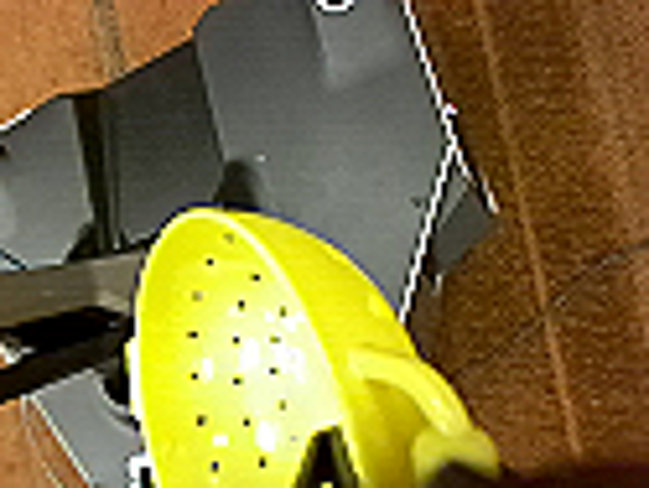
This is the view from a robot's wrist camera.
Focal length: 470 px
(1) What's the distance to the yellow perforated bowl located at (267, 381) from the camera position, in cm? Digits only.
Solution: 19.9
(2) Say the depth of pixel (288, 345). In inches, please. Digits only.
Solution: 7.8
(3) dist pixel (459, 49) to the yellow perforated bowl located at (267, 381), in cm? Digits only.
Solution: 63.1
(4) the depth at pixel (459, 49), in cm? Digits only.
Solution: 68.1
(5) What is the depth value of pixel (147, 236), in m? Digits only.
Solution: 0.543
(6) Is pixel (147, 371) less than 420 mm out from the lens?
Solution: yes
